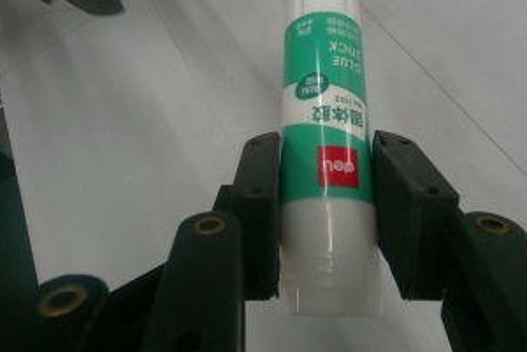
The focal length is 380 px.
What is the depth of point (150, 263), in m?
0.166
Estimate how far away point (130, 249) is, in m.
0.171
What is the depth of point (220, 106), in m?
0.190
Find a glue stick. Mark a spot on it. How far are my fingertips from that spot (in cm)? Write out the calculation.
Where the fingertips would meet: pixel (322, 164), depth ≈ 11.2 cm
Glue stick: pixel (327, 215), depth ≈ 7.7 cm
Ahead = object depth − fingertip depth = 7.7 − 11.2 = -3.5 cm
Right of the fingertips ≈ -0.2 cm
Down from the fingertips ≈ 0.8 cm
Total distance = √(ahead² + right² + down²) = √((-3.5)² + (-0.2)² + 0.8²) = 3.6 cm
